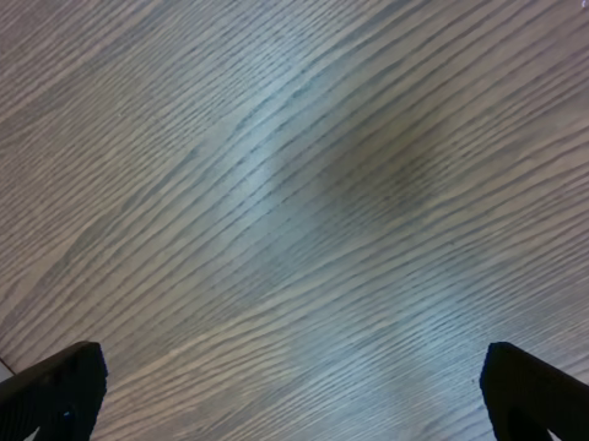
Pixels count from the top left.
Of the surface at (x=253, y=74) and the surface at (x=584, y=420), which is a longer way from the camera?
the surface at (x=253, y=74)
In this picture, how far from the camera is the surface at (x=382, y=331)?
about 30.7 centimeters
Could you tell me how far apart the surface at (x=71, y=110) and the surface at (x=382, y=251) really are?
about 24.5 centimeters
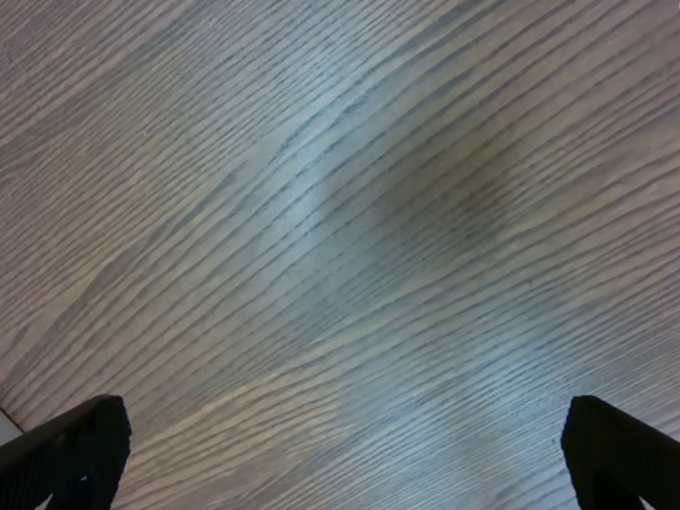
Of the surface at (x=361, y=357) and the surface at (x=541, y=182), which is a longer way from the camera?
the surface at (x=361, y=357)
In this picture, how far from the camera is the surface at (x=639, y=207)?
about 26.5 centimeters
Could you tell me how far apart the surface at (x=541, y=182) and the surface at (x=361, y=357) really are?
about 15.6 centimeters
